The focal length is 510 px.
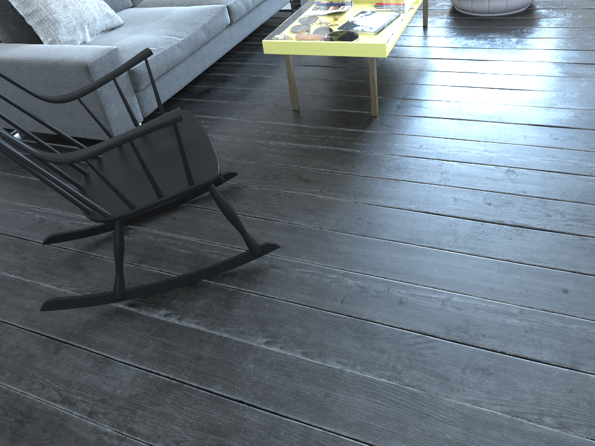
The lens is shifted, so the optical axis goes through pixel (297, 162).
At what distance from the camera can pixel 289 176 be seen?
85.2 inches

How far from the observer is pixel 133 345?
5.02 feet

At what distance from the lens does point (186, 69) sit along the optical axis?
2.90 m

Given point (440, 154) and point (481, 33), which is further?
point (481, 33)

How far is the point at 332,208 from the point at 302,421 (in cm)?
83

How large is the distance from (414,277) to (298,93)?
1.47 meters

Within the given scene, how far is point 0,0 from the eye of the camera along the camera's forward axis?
2658 mm

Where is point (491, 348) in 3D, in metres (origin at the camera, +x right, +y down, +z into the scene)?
(0.52, 0.50, 1.36)

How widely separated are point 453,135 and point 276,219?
2.94ft

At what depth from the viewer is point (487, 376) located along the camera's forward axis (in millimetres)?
1304

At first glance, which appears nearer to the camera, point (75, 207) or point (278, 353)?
point (278, 353)

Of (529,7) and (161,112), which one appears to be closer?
(161,112)

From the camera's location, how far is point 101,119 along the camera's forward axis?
2.40 m

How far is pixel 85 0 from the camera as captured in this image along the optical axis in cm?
276

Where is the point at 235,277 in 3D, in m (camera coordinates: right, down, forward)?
(-0.21, 0.39, 1.71)

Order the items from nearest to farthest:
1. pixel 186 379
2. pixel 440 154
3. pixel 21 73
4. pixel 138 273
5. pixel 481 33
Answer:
pixel 186 379, pixel 138 273, pixel 440 154, pixel 21 73, pixel 481 33

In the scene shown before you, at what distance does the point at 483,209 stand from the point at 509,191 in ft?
0.49

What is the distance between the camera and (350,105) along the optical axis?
2615 millimetres

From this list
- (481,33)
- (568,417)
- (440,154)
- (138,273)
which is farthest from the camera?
(481,33)

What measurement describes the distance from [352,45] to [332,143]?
0.45 meters

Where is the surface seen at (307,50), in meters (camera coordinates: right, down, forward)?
(0.05, -0.51, 2.36)

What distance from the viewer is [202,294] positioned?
1666mm

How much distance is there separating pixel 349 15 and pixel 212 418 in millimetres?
9565
